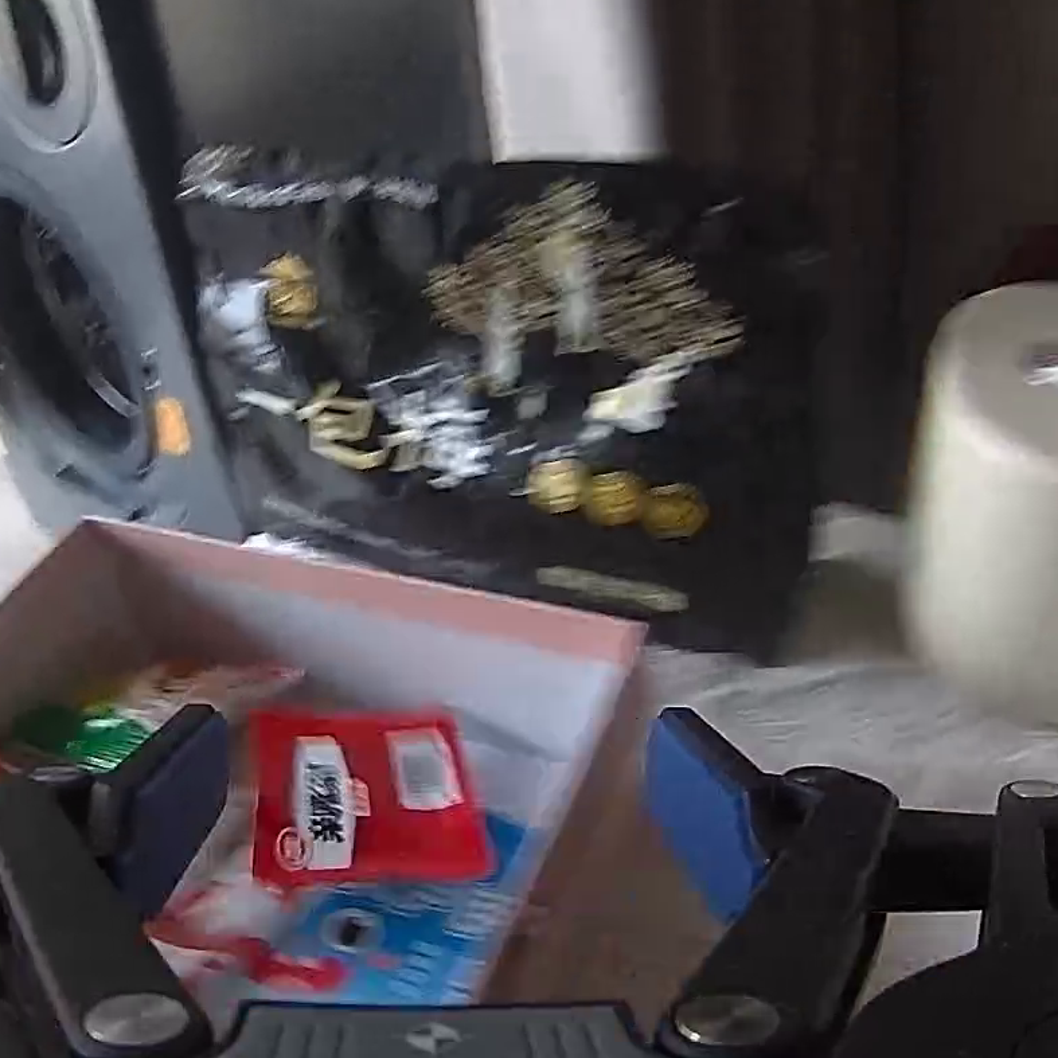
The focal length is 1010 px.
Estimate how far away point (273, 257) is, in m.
0.36
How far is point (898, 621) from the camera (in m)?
0.32
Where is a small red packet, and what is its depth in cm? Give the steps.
Location: (356, 796)
Endpoints: (258, 798), (475, 795)
Apparent span = √((475 - 258)² + (798 - 795)²) = 217 px
Actual span ≈ 6.1 cm
Depth = focal length × actual span / apparent span = 1010 × 6.1 / 217 = 28.4 cm
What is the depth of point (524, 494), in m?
0.33
